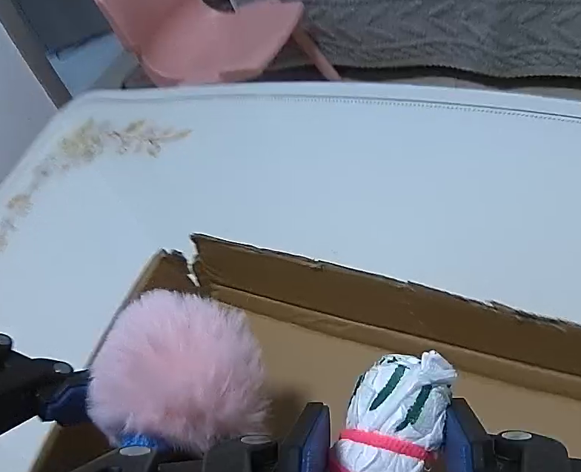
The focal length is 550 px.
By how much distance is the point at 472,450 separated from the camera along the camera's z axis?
0.315ft

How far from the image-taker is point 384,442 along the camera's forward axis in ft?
0.384

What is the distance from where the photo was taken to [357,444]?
0.391 feet

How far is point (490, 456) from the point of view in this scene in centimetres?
9.4

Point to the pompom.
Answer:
(178,376)

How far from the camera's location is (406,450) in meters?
0.116
